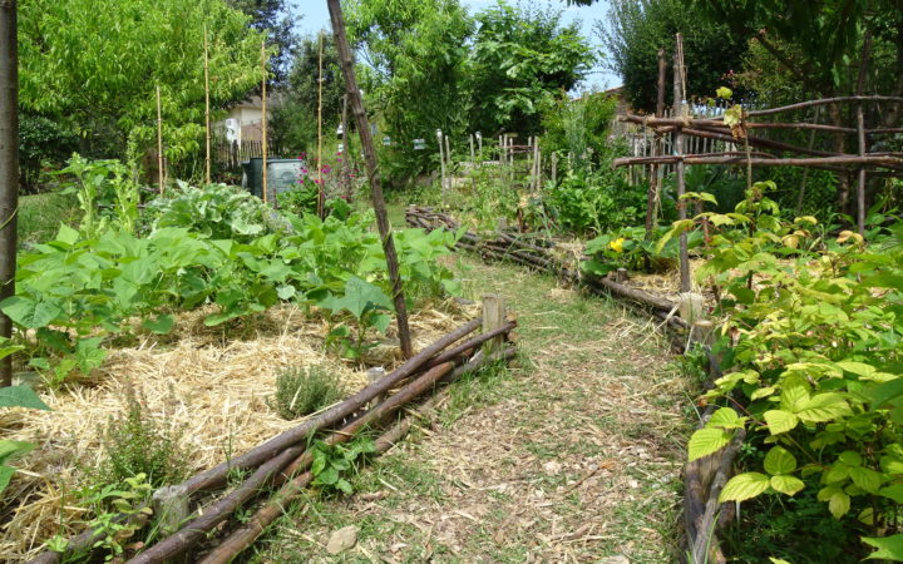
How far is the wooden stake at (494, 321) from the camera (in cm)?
360.5
